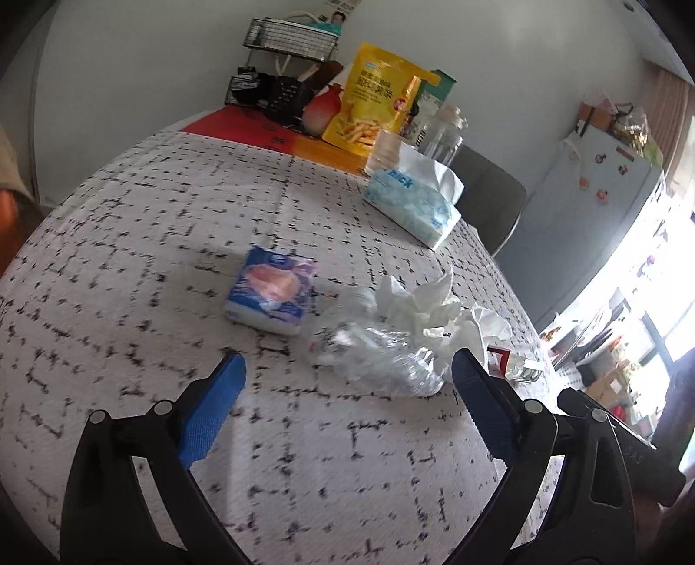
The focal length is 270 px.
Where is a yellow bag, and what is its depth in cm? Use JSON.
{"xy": [382, 85], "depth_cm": 52.3}
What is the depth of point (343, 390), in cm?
17.2
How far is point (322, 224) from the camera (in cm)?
31.1
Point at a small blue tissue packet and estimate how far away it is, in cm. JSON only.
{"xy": [271, 291], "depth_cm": 18.1}
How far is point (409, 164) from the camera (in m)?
0.369
